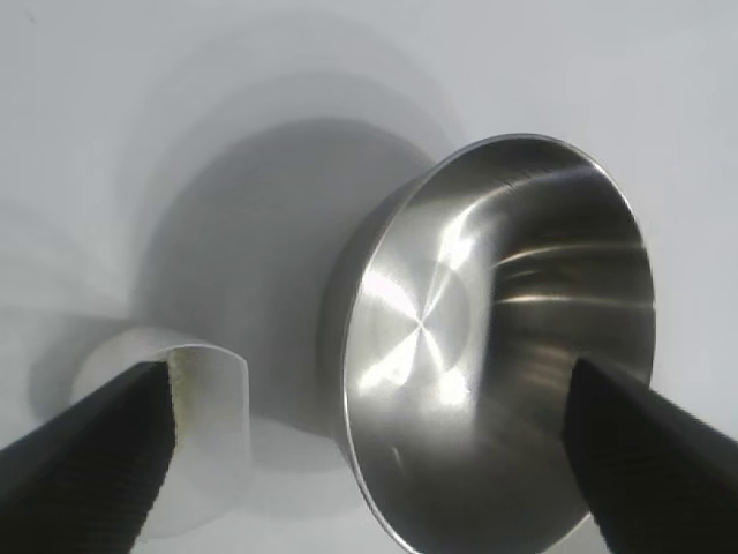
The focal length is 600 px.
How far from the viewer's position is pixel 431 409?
36.8 centimetres

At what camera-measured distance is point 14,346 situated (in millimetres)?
268

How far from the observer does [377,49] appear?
1.193 ft

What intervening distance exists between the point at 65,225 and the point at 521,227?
0.780ft

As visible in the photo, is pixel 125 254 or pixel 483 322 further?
pixel 483 322

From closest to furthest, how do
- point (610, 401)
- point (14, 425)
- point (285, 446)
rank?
point (610, 401), point (14, 425), point (285, 446)

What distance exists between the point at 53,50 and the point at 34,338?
0.427 ft

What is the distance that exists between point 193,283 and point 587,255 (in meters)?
0.215

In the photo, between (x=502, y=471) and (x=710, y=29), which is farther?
(x=710, y=29)

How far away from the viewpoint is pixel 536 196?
0.326 m

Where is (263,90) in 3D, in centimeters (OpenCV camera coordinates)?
(-6.2, -9.3, 32.6)

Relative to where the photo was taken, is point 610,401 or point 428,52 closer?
point 610,401

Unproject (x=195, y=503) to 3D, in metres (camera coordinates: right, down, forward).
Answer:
(-0.078, 0.105, 0.259)

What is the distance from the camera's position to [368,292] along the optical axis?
346mm

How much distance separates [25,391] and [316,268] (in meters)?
0.154

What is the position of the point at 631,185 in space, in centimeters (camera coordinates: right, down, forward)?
(19.9, -6.0, 46.8)

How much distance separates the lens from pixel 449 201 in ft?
1.121

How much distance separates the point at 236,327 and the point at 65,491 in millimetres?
239

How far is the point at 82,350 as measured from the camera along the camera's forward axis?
28.3 cm

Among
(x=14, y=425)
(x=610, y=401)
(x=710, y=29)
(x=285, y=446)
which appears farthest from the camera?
(x=710, y=29)

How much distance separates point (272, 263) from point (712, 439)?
0.267m

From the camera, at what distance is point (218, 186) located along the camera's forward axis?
12.38 inches

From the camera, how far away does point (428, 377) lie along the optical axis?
36.7 centimetres
